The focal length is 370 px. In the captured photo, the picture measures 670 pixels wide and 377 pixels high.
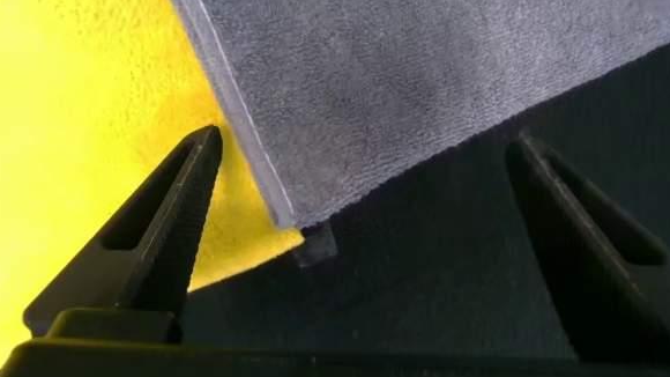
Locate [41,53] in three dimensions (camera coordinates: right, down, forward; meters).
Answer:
(-0.090, -0.041, 0.108)

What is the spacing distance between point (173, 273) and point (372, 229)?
8.7 centimetres

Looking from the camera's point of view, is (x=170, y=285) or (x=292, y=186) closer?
(x=170, y=285)

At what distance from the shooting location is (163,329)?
63mm

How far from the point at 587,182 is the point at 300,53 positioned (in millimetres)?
91

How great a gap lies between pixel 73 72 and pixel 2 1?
25mm

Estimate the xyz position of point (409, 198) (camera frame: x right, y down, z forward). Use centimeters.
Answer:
(3.1, 0.4, 16.0)

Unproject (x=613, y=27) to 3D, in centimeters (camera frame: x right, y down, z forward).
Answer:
(12.0, -6.9, 16.4)

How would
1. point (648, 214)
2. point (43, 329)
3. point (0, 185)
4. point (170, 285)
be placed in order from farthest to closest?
1. point (648, 214)
2. point (0, 185)
3. point (170, 285)
4. point (43, 329)

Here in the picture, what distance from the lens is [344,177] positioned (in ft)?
0.433

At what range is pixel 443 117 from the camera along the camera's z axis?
5.62 inches

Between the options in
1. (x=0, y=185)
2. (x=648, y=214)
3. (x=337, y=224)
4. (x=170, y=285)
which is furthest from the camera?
(x=648, y=214)

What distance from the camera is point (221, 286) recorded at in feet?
0.460

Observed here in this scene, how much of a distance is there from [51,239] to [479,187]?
0.167 meters

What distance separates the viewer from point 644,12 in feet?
0.553

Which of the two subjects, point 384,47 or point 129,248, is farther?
point 384,47

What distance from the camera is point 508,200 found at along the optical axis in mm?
177

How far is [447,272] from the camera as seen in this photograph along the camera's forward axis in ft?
0.569

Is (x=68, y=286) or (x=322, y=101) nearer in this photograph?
(x=68, y=286)

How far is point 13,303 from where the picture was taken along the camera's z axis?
115mm

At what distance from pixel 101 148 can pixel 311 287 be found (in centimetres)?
9.2

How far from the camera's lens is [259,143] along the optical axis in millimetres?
120

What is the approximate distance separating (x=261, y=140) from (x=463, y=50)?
8.3 centimetres
